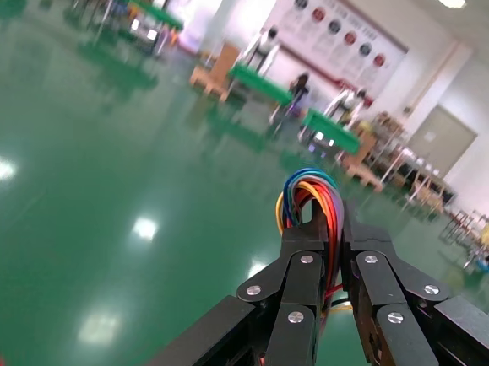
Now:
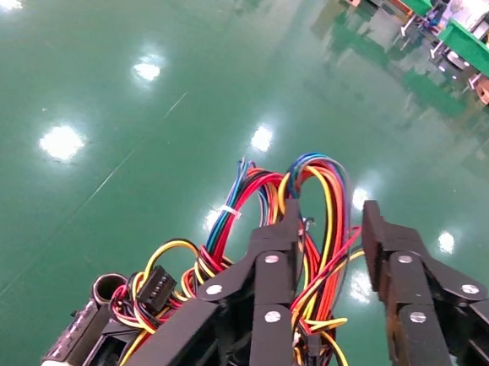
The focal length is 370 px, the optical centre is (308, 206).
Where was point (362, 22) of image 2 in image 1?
[234, 113]
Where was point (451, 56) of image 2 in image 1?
[316, 138]
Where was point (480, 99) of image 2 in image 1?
[347, 172]
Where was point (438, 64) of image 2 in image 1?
[307, 146]
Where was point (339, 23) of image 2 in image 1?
[211, 115]
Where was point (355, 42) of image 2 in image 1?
[230, 131]
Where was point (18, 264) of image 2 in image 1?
out of view
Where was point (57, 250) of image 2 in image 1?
out of view
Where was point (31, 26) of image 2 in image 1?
out of view
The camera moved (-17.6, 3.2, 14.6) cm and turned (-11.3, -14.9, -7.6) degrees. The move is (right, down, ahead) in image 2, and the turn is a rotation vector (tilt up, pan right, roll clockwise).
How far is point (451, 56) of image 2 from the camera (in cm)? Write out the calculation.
Same point in image 1: (316, 138)
Lens distortion: small
Without the rotation = (316, 138) rotated by (11.3, 14.9, 7.6) degrees = (434, 62)
Disparity in x = 434 − 451 = -17 px
Pixels from centre = 434 − 308 = 126 px
Depth = (focal length × move right − pixels from centre × move ahead) / disparity = (370 × (-17.6) − 126 × 14.6) / (-17) = (-6512 − 1839.6) / (-17) = -8351.6 / (-17) = 491.3 cm
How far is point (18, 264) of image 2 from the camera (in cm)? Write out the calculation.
Same point in image 1: out of view, so can't triangulate
Estimated depth ≈ 112.9 cm
